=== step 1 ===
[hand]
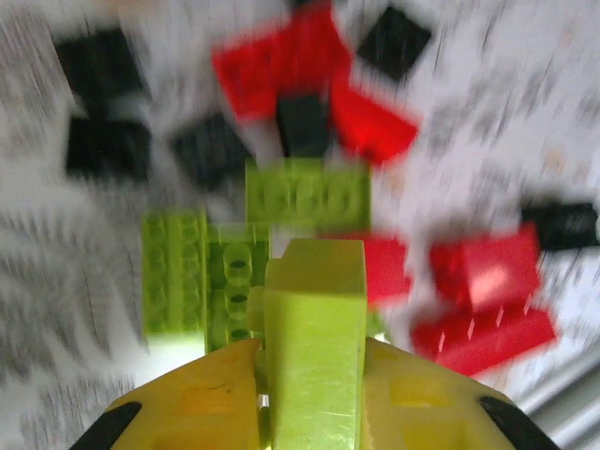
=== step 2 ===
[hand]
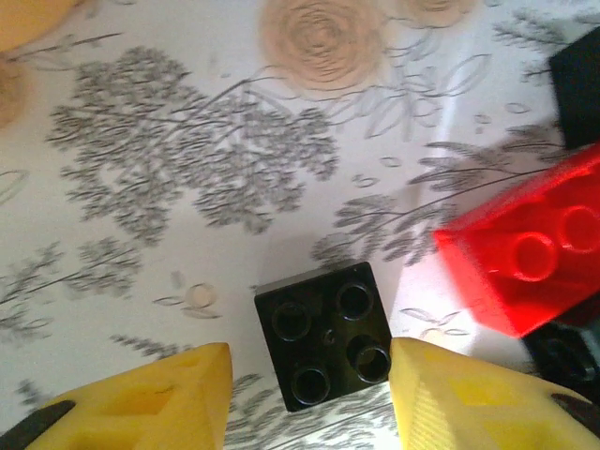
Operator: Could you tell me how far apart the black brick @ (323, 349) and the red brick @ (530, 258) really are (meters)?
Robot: It's about 0.060 m.
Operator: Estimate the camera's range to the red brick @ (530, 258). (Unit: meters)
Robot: About 0.097 m from the camera.
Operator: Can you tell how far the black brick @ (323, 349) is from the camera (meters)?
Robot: Roughly 0.093 m.
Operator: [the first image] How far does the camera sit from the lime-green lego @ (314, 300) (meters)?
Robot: 0.065 m from the camera.
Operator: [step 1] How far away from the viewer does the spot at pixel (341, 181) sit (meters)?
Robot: About 0.188 m.
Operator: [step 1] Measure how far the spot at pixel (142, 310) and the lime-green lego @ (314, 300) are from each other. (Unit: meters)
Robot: My estimate is 0.140 m.
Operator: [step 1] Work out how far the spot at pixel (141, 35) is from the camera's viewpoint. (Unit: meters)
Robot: The camera is 0.191 m from the spot at pixel (141, 35).
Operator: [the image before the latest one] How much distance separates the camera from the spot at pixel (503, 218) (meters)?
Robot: It's 0.208 m away.
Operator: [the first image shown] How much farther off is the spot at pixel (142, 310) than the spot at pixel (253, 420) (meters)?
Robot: Close to 0.117 m.
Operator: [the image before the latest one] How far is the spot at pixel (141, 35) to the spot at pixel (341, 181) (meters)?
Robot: ~0.131 m
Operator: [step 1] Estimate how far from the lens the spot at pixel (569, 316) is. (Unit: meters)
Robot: Depth: 0.210 m.
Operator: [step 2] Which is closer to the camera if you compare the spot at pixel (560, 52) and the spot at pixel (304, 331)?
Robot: The spot at pixel (304, 331) is closer.
